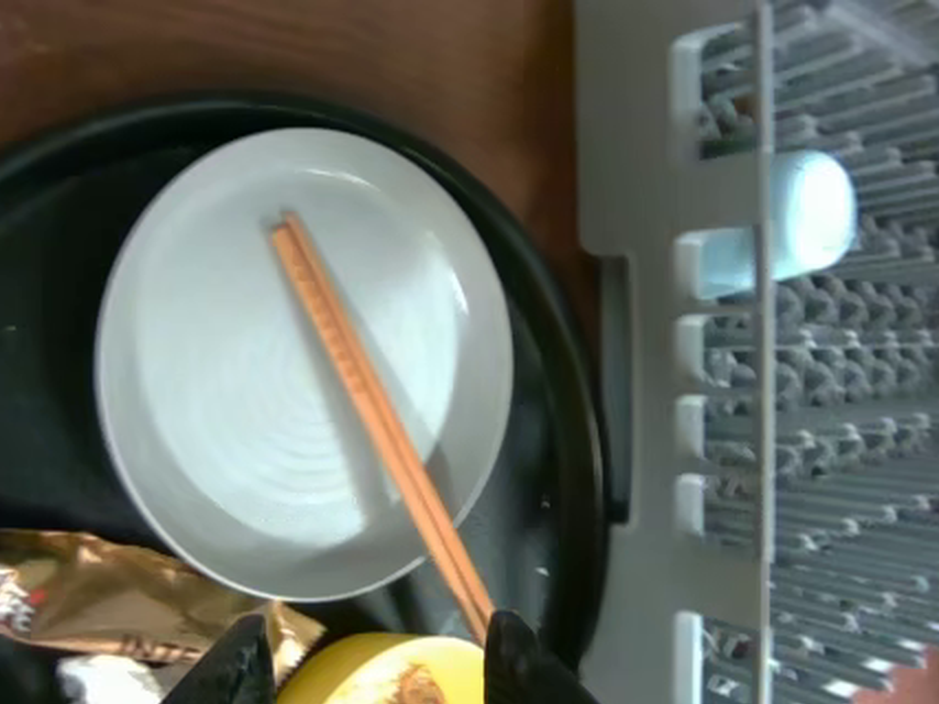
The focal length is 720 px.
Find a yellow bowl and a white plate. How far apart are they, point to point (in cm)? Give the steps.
Yellow bowl: at (454, 658), depth ≈ 30.4 cm
White plate: at (253, 474), depth ≈ 28.7 cm
Difference in the image plane ≈ 11.5 cm
Depth difference = 30.4 - 28.7 = 1.7 cm
Total distance = √(difference in the image plane² + depth difference²) = √(11.5² + 1.7²) = 11.6 cm
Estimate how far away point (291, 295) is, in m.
0.293
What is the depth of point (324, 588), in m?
0.291
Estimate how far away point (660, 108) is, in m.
0.357
